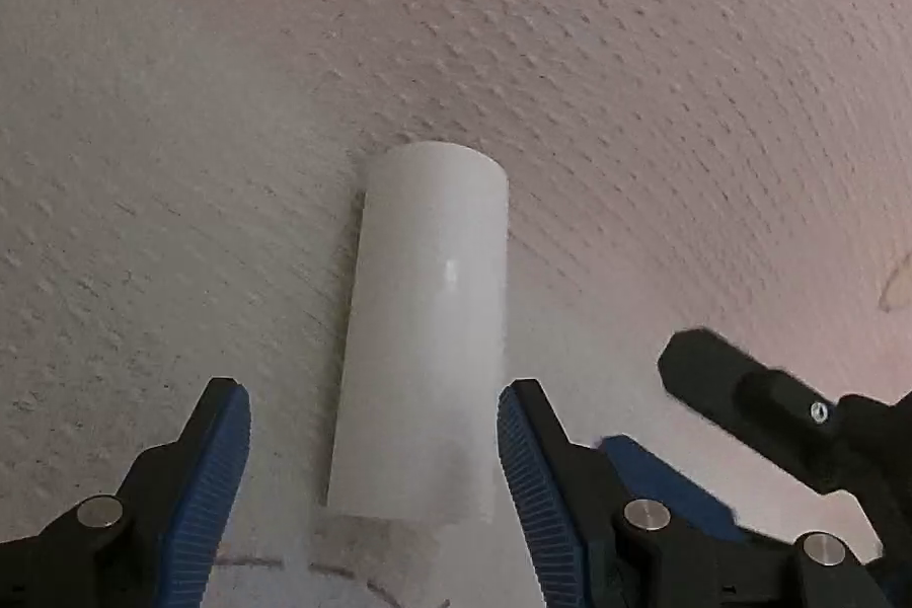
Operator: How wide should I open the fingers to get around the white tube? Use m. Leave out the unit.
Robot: 0.040
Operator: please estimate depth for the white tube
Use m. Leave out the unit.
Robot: 0.137
